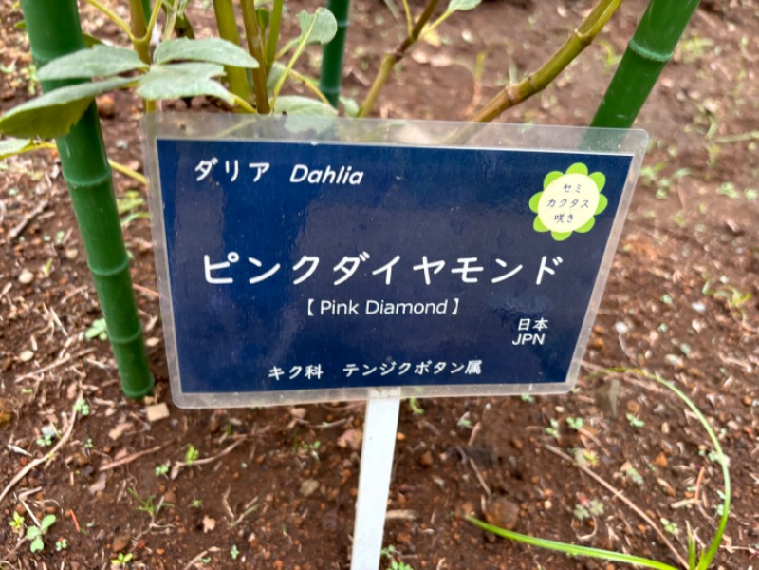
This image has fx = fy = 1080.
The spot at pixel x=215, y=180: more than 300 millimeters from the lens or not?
yes
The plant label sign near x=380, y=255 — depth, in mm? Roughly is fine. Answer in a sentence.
The depth of the plant label sign near x=380, y=255 is 523 millimeters.
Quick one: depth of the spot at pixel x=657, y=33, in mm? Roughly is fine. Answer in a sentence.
The spot at pixel x=657, y=33 appears at a camera distance of 526 millimeters.
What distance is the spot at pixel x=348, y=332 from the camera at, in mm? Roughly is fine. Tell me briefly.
The spot at pixel x=348, y=332 sits 544 millimeters from the camera.
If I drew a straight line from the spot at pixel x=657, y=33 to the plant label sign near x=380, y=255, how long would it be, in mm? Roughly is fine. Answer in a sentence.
A string stretched from the spot at pixel x=657, y=33 to the plant label sign near x=380, y=255 would measure 172 millimeters.
